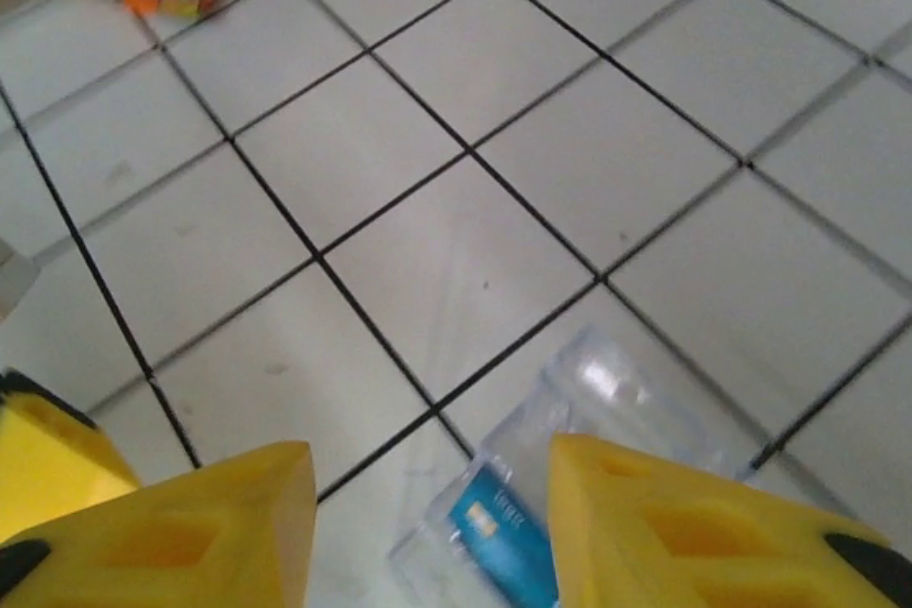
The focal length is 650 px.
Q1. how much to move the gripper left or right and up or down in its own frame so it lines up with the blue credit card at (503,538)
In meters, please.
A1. Move 0.027 meters right and 0.112 meters down.

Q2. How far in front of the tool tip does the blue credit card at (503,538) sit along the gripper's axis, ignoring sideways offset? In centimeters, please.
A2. About 7.8 centimeters.

